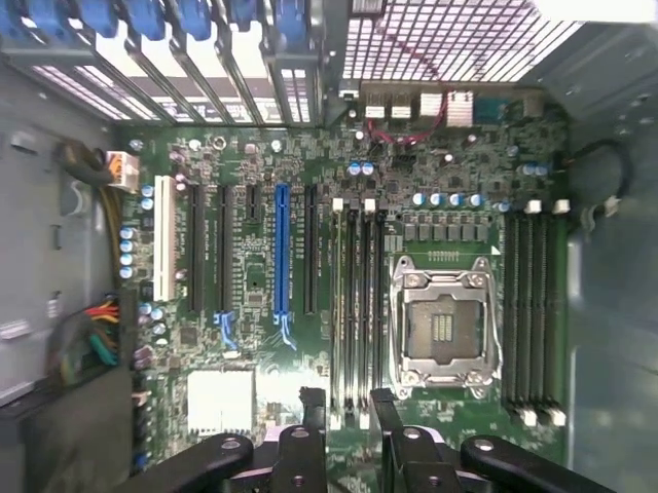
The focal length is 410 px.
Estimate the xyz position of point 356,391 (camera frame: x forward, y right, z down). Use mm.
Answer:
(291, 20, 101)

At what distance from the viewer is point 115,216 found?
0.936ft

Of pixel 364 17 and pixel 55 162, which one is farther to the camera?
pixel 55 162

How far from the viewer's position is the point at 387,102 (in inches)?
11.01

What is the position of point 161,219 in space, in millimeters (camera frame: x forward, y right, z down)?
(278, -115, -22)

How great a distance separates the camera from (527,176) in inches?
11.64

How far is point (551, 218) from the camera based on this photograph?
29.0 centimetres

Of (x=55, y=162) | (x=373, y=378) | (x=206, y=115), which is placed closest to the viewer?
(x=55, y=162)

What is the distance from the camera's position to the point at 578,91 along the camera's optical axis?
8.91 inches

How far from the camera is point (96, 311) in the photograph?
249 mm

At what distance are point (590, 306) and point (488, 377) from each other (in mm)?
85

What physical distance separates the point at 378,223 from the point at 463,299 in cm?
8.1

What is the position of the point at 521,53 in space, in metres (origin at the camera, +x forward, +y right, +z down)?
(0.220, 0.106, -0.108)

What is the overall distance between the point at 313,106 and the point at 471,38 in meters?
0.095

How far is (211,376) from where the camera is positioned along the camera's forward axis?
284mm

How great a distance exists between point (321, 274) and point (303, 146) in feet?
0.308

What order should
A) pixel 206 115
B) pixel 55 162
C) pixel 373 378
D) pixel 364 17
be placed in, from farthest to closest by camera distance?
1. pixel 373 378
2. pixel 206 115
3. pixel 55 162
4. pixel 364 17

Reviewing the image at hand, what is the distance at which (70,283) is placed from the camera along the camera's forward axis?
0.245 m

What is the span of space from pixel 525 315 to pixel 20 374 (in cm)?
31.5

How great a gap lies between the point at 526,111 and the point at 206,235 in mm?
238

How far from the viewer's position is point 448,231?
0.946 ft

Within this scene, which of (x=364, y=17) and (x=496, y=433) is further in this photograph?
(x=496, y=433)
